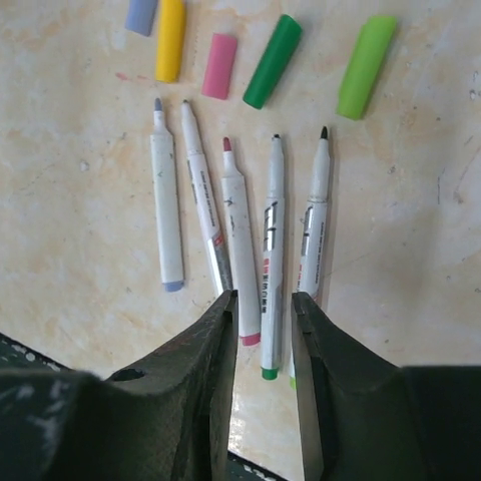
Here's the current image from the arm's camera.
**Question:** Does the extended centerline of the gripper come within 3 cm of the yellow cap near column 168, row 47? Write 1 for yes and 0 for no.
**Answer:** 0

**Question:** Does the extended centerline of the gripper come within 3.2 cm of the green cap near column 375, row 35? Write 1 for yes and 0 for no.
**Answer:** 0

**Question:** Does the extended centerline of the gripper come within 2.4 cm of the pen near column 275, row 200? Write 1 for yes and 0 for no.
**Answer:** 1

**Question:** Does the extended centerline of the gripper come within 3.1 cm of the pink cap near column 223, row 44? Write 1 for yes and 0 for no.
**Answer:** 0

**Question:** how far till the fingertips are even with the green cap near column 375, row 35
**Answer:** Approx. 0.087 m.

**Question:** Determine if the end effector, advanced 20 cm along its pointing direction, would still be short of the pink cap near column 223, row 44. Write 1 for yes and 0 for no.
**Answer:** 0

